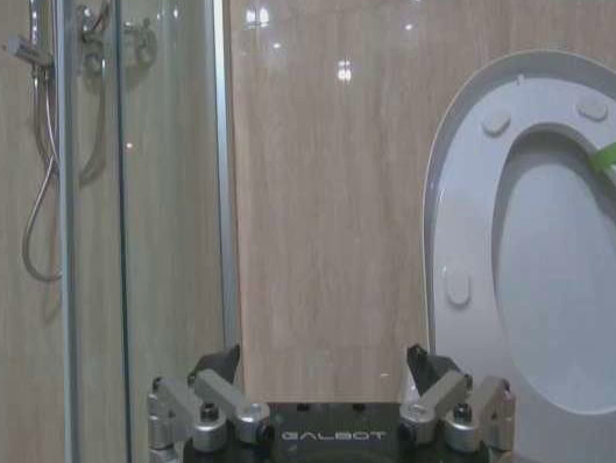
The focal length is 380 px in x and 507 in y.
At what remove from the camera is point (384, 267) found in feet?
2.839

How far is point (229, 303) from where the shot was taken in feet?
3.080

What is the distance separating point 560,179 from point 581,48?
1.306 ft

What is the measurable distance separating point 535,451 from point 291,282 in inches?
22.15

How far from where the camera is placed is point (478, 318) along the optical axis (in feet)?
1.663

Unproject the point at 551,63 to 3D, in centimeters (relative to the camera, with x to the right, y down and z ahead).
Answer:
(39.9, -20.6, 61.4)

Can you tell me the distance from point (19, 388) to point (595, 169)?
132.4cm

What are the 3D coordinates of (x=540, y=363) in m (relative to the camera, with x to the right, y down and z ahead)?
(0.336, 0.143, 0.536)

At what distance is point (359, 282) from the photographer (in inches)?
34.44

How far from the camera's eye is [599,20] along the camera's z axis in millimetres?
813

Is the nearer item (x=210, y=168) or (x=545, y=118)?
(x=545, y=118)

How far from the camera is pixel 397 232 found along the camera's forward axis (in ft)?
2.844

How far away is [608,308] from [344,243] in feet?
1.653

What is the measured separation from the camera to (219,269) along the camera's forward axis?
91.5 centimetres

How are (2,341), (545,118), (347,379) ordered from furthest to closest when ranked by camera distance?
(2,341), (347,379), (545,118)

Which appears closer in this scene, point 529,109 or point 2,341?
point 529,109

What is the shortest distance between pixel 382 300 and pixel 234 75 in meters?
0.570

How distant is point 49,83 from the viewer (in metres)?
0.974

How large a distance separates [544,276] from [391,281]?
0.345 m

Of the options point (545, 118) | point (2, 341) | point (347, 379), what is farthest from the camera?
point (2, 341)

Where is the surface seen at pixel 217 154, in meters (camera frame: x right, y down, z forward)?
(-0.228, -0.144, 0.945)

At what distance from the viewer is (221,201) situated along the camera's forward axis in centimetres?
93.1

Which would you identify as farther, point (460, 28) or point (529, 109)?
point (460, 28)
